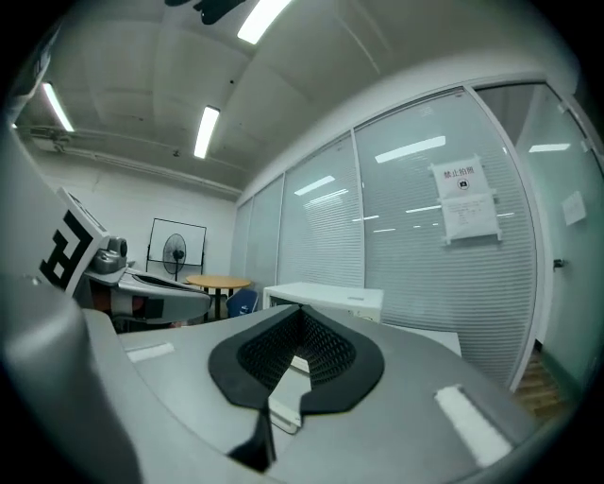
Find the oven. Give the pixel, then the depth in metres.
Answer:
[325,295], 0.449 metres

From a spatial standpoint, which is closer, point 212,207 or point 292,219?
point 292,219

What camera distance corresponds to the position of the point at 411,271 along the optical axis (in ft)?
2.326

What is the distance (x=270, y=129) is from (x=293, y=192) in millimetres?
1806

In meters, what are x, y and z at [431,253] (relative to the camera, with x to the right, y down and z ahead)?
(0.720, 0.097, 0.637)

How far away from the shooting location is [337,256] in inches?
43.38

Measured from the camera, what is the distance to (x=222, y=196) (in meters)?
3.373

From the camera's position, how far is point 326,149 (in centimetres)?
140.8

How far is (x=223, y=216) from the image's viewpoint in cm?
331.2

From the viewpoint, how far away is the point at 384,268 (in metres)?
0.829

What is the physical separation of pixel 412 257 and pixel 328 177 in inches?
39.51

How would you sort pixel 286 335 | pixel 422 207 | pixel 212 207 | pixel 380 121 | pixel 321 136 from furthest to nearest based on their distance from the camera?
pixel 212 207
pixel 321 136
pixel 380 121
pixel 422 207
pixel 286 335

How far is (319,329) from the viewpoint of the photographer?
7.4 cm

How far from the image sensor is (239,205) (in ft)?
10.849

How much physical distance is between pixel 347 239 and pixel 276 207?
1.228 m

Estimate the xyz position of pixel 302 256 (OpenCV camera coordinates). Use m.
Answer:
(-0.011, 0.198, 1.395)

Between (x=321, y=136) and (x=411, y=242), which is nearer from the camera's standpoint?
(x=411, y=242)

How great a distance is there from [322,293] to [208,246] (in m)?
3.356
